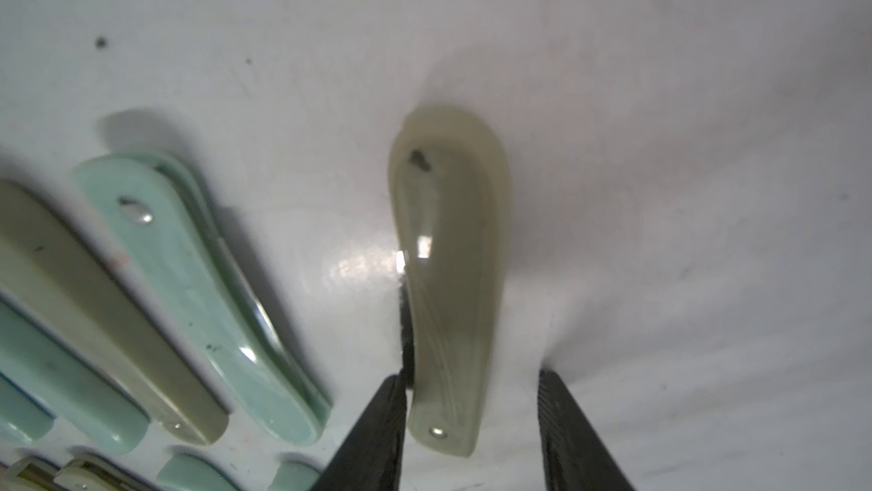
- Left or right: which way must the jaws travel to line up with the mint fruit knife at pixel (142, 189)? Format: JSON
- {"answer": "left"}
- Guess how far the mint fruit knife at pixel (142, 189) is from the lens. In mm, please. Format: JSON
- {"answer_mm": 71}
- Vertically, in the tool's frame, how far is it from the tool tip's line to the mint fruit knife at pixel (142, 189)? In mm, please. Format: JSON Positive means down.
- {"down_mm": -58}
